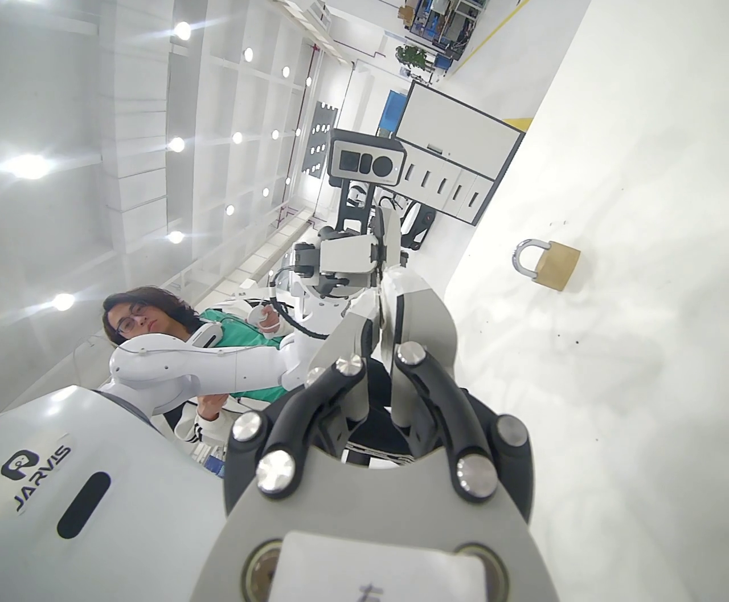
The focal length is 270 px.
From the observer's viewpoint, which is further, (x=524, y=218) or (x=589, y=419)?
(x=524, y=218)

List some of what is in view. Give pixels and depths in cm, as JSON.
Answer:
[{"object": "white table", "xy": [626, 428], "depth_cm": 17.8}, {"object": "brass padlock", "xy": [558, 267], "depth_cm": 27.4}]

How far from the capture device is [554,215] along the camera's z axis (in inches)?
12.84

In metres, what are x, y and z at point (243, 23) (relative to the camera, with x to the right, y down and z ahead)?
(-1.888, -3.889, 3.721)

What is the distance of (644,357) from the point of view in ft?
0.597

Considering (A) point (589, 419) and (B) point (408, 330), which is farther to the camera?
(A) point (589, 419)

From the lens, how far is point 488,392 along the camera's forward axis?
34.5 centimetres

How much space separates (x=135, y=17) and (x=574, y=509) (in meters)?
4.634

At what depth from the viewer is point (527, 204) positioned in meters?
0.393

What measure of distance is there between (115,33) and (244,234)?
147.09 inches

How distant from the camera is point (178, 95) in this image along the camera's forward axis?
3386 mm

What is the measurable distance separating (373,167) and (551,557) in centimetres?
35.5

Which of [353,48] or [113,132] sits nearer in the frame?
[113,132]

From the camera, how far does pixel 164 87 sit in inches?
123.70

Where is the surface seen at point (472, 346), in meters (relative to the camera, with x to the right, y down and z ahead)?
(0.159, 0.093, 0.419)

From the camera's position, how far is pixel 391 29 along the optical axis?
4.630 meters

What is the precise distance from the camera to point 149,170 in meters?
3.443

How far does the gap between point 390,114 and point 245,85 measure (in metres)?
2.833
